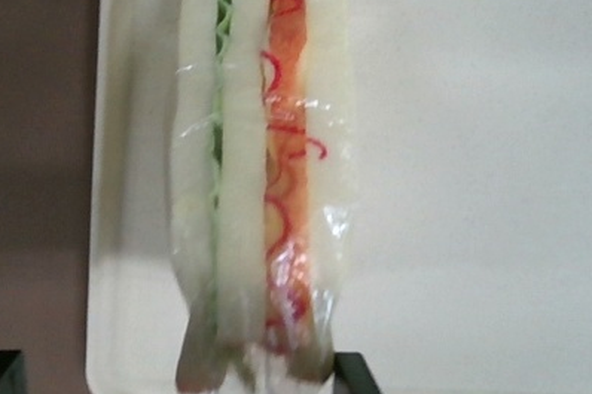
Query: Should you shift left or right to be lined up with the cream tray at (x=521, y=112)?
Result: right
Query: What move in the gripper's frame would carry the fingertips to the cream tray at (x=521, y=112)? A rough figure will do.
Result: 13 cm right, 7 cm up, 8 cm forward
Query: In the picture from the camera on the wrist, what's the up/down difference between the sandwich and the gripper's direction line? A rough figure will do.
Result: 6 cm up
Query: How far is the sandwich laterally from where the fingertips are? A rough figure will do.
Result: 2 cm right
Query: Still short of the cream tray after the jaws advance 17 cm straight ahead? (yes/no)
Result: no
